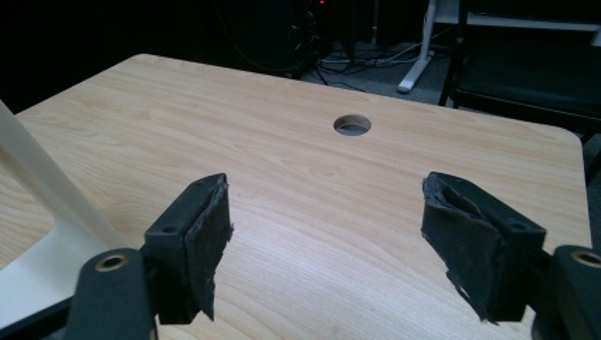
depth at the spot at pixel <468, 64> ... 98.8 cm
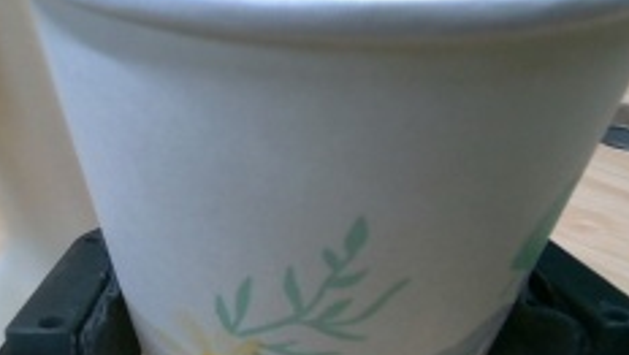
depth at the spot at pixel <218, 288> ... 5.8 cm
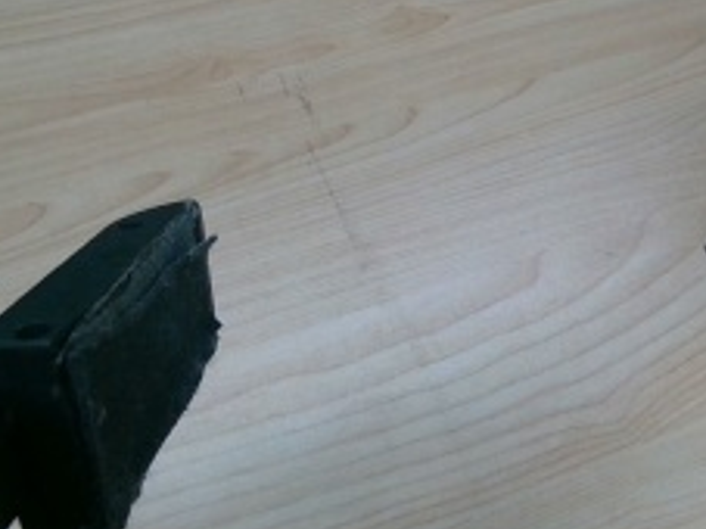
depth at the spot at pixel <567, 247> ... 27.8 cm
